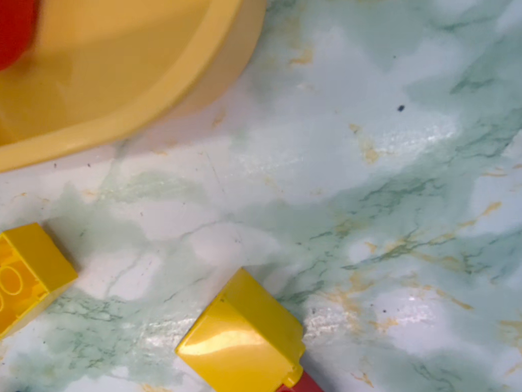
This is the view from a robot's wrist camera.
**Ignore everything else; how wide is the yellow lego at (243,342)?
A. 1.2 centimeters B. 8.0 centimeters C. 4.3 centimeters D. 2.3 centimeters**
C.

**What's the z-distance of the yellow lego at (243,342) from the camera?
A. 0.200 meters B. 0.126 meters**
B.

